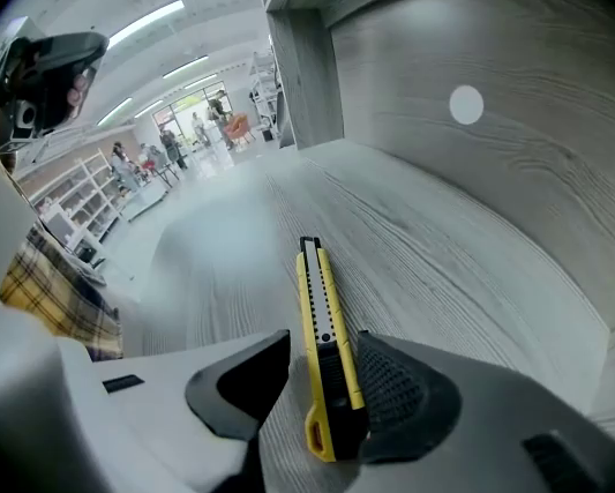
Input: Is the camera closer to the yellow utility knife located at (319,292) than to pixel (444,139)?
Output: Yes
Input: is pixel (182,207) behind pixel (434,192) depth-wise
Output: Yes
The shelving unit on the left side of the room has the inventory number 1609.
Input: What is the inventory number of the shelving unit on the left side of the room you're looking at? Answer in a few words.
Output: Inventory number 1609
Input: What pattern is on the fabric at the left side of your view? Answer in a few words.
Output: A plaid check pattern
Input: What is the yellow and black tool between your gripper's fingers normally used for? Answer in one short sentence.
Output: It is normally used for cutting things such as cardboard, paper or tape.
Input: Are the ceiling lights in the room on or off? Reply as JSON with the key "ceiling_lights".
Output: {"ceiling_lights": "on"}
